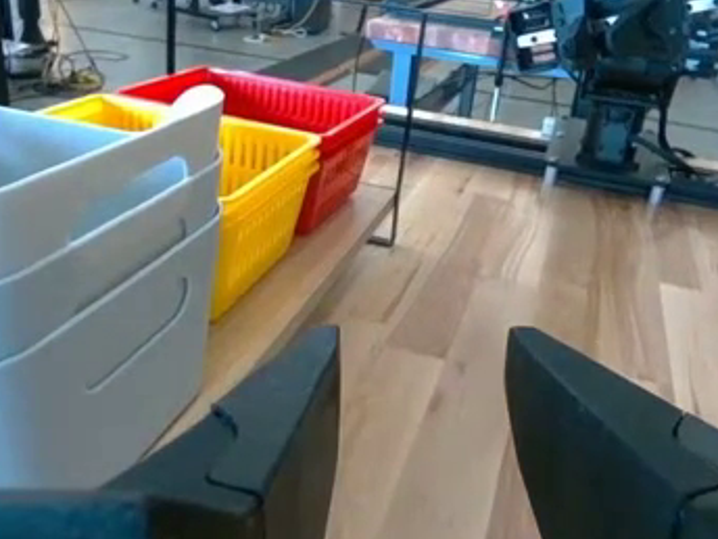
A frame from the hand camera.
<question>The spot at [428, 456] or the spot at [213, 38]: which one is nearer the camera? Tell me briefly.</question>
<answer>The spot at [428, 456], I think.</answer>
<question>Depth check: which is nearer the camera, the spot at [61, 136] or the spot at [314, 44]? Tell me briefly.</question>
<answer>The spot at [61, 136] is closer to the camera.</answer>
<question>I want to know how far the spot at [259, 310] is from the camera. Give it in cm. Tell me briefly.</question>
<answer>That's 34.4 centimeters.</answer>
<question>Work out whether the spot at [32, 266] or the spot at [664, 535] is the more distant one. Tell me briefly.</question>
<answer>It would be the spot at [32, 266].</answer>
